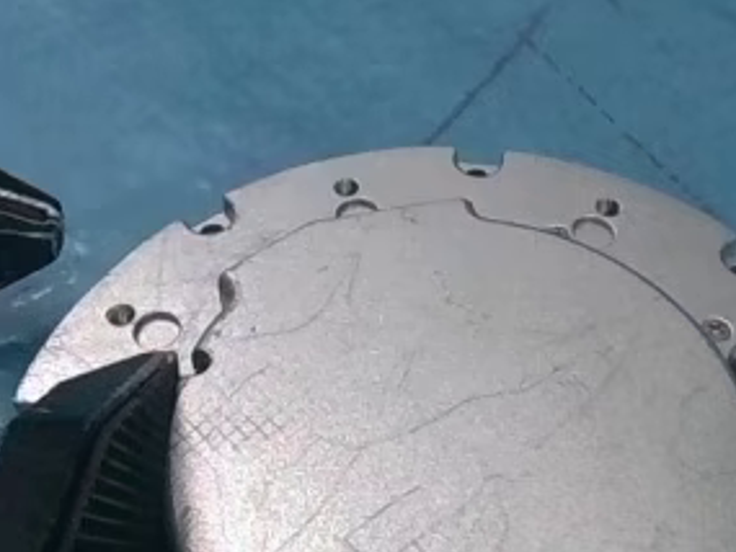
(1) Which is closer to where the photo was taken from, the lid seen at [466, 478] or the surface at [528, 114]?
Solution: The lid seen at [466, 478], by the look of it.
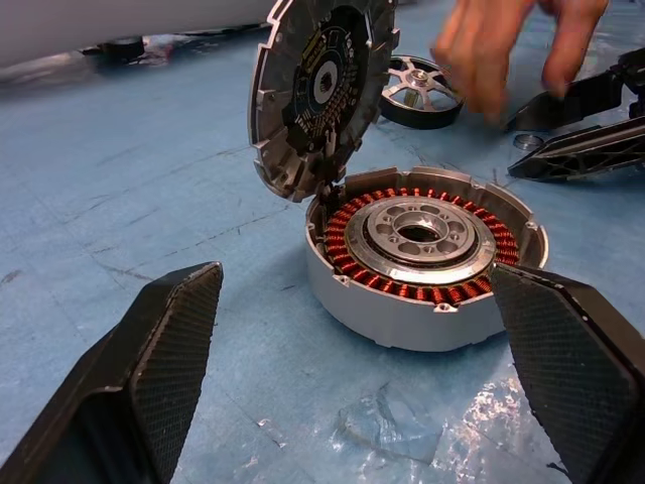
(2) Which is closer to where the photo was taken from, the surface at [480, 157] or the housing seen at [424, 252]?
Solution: The housing seen at [424, 252], by the look of it.
